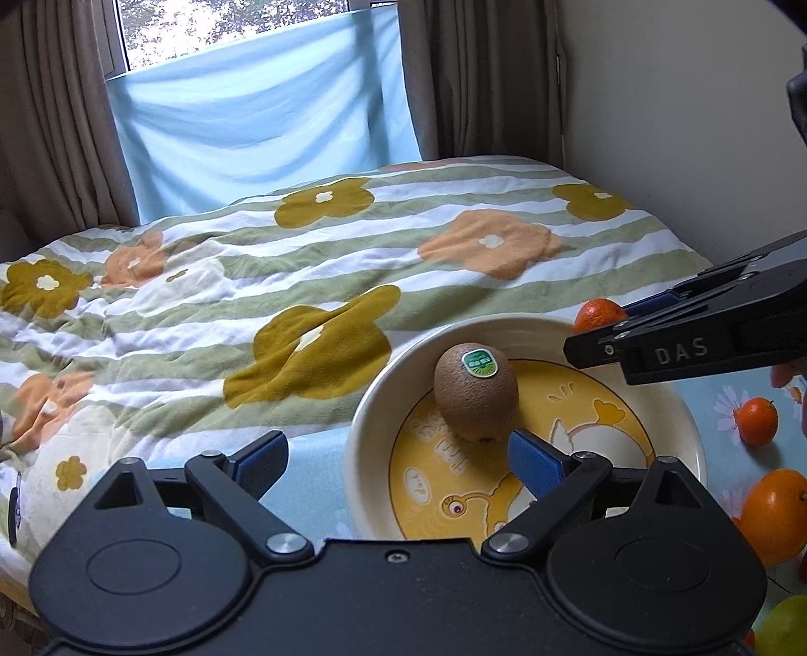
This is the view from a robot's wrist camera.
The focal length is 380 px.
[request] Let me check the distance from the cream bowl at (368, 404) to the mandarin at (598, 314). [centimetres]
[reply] 13.7 cm
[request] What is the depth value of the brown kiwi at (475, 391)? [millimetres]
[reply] 200 mm
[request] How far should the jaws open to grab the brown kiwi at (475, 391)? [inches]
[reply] 1.9 in
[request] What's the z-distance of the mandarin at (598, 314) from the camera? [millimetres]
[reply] 183 mm
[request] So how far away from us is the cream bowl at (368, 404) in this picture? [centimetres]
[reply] 20.8 cm
